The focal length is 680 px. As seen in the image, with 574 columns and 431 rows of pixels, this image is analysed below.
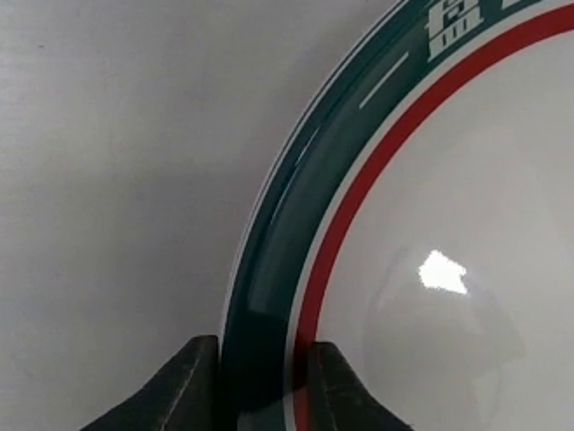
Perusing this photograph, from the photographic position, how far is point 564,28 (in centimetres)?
14.6

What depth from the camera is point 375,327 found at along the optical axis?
159mm

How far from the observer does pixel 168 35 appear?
0.136 m

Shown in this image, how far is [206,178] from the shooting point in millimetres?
144

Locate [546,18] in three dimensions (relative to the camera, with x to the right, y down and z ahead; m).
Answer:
(0.053, -0.040, 0.142)

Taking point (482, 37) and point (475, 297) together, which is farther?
point (475, 297)

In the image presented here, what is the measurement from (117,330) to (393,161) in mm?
70

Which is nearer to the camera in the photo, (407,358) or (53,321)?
(53,321)

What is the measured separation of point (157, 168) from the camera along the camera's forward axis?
141mm

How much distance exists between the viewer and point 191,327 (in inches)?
5.97

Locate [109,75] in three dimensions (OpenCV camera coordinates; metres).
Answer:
(-0.034, -0.027, 0.135)

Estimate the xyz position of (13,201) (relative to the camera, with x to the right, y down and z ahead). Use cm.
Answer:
(-5.4, -0.3, 13.5)

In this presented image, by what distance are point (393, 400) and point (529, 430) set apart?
4.3cm

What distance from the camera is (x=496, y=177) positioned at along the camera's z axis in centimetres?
15.8

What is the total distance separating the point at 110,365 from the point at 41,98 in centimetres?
5.8

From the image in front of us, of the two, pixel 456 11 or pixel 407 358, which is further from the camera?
pixel 407 358

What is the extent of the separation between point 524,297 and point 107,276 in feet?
0.330

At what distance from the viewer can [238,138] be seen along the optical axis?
14.4 centimetres

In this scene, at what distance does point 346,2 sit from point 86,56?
5.4cm

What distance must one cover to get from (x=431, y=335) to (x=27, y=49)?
109mm

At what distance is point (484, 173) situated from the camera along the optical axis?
156mm
